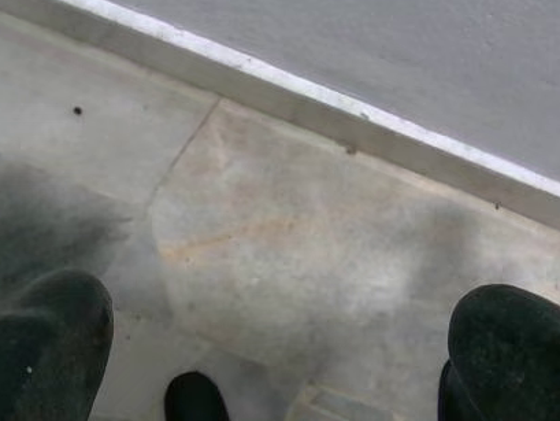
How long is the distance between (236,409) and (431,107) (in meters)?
0.403

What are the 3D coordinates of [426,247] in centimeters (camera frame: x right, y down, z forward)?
(18.4, 4.8, 71.9)

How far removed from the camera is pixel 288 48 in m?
0.595

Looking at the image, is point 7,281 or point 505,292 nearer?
point 505,292

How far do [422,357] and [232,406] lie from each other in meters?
0.241

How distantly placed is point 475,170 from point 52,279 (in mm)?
646

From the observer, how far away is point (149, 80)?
72.0 centimetres

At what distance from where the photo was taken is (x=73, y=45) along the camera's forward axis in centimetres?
71.7

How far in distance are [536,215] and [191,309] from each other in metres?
0.449

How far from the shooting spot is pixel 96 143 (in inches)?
27.39

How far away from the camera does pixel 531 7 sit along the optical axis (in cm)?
43.2

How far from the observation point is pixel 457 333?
0.332 feet

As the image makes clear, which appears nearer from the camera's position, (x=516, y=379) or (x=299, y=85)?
(x=516, y=379)

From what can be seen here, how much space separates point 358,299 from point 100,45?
1.485 feet

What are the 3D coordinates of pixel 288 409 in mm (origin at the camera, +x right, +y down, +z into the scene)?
(9, 238, 656)

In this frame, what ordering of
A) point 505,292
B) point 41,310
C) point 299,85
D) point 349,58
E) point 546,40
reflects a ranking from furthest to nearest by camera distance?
1. point 299,85
2. point 349,58
3. point 546,40
4. point 505,292
5. point 41,310

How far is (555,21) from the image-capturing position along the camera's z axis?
0.437 metres

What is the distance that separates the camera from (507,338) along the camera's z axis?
0.086m

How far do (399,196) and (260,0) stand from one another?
0.311m

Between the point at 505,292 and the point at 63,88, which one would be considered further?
the point at 63,88

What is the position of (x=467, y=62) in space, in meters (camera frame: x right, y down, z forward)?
(0.164, -0.129, 0.516)

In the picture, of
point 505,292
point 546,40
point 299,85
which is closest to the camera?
point 505,292

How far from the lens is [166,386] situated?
2.110ft
